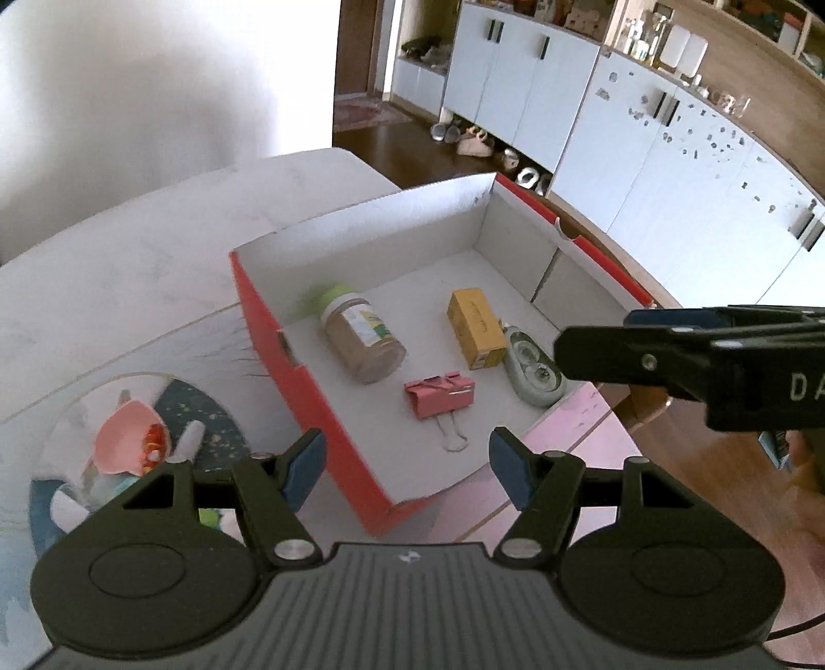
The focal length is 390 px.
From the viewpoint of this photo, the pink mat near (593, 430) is 33 centimeters away.
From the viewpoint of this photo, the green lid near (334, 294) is 32 centimeters away.
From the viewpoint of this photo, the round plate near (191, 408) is 29 centimeters away.
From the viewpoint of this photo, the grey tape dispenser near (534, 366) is 35 centimeters away.
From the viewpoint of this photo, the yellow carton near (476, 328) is 34 centimeters away.
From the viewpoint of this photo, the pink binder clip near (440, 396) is 30 centimeters away.
